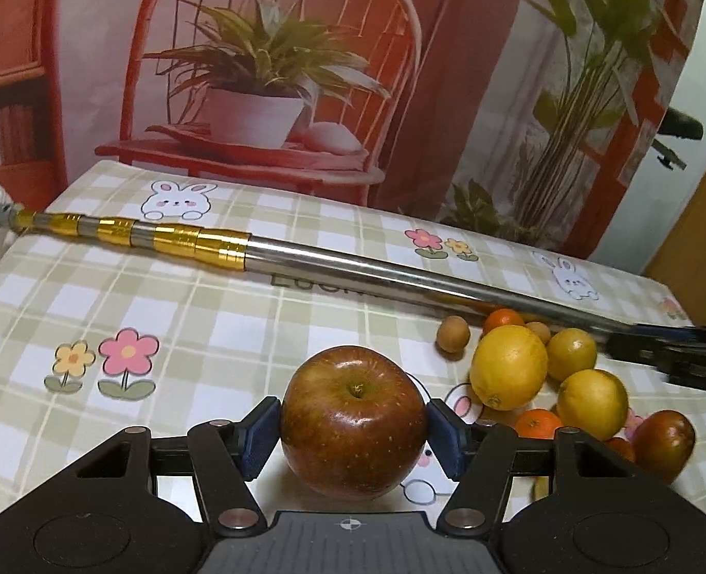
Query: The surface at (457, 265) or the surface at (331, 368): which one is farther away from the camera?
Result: surface at (457, 265)
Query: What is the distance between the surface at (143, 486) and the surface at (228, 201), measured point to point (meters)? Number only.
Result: 0.347
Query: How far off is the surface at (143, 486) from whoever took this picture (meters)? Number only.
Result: 0.061
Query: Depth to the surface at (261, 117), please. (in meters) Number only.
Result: 0.514
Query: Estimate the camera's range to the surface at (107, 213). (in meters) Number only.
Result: 0.313
